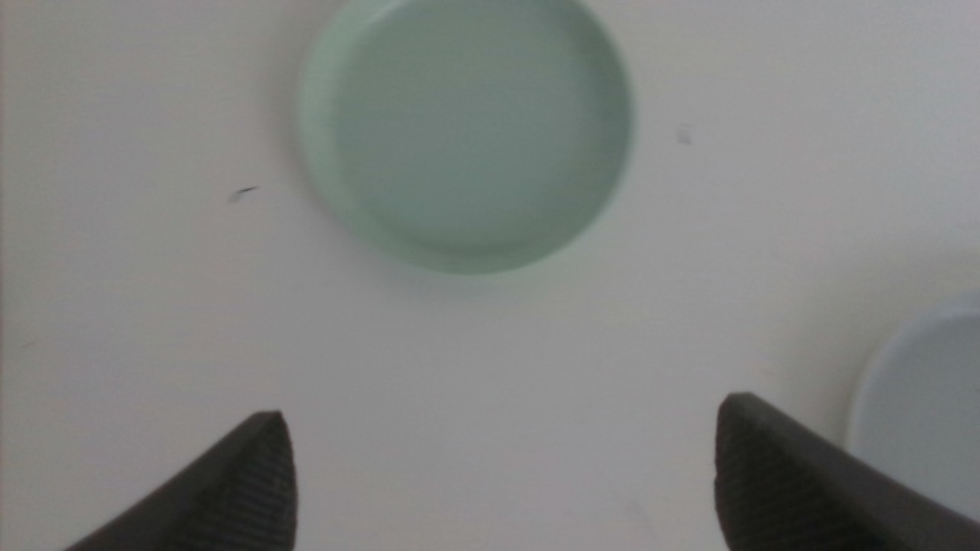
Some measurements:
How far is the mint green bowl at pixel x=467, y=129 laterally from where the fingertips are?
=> 1.6 cm to the left
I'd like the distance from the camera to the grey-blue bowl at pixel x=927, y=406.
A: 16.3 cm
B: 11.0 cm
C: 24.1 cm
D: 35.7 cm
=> D
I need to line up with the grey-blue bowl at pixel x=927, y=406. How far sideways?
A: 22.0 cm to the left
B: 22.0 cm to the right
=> B
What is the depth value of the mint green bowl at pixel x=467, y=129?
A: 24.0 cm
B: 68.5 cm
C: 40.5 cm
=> C
